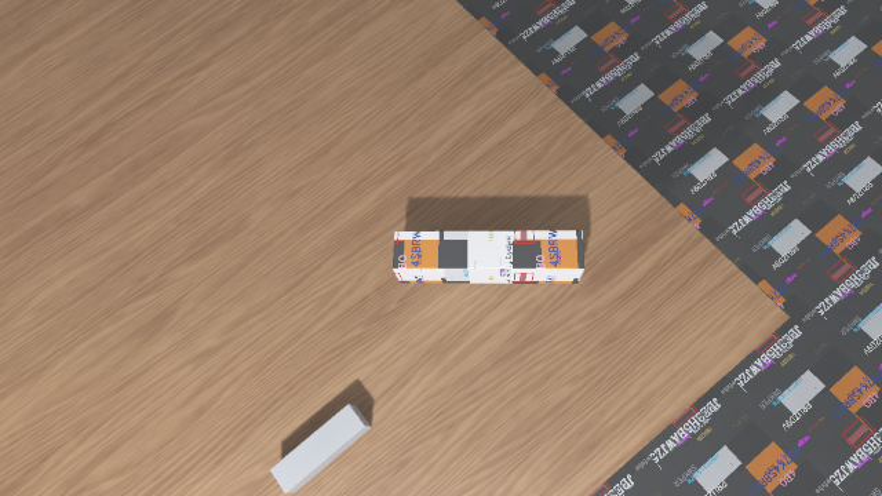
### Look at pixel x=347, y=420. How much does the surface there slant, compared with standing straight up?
89 degrees

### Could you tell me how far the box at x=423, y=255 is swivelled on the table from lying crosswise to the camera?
2 degrees

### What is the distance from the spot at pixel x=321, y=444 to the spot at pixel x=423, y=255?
21.6 centimeters

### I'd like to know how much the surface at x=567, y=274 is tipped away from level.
89 degrees

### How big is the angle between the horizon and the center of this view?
70 degrees

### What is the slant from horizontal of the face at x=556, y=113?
0 degrees

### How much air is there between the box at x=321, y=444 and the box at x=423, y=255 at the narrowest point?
14.3 centimeters

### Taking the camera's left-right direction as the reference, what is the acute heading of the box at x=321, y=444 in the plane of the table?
40 degrees

